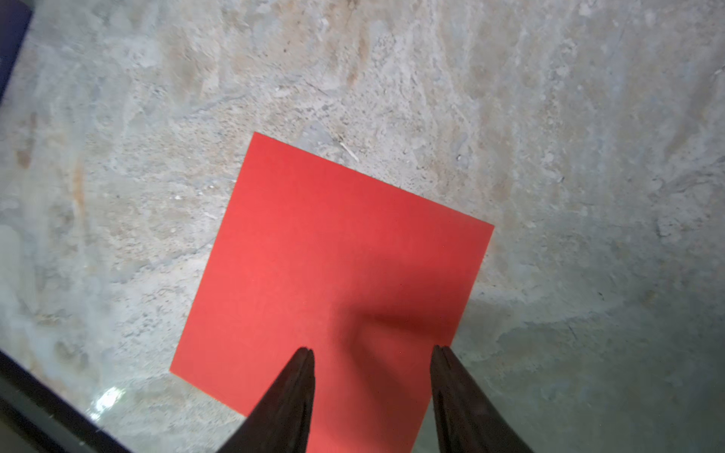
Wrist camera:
1. Checking alignment with the square red paper seen at (334,255): does the arm go left or right?
Left, that's it.
2. If I'm looking through this camera, how far away is the square red paper seen at (334,255)?
About 11.9 centimeters from the camera.
3. How big a vertical shift, in the gripper's frame, aims the gripper at the square red paper seen at (334,255)?
2.2 centimeters up relative to the gripper axis.
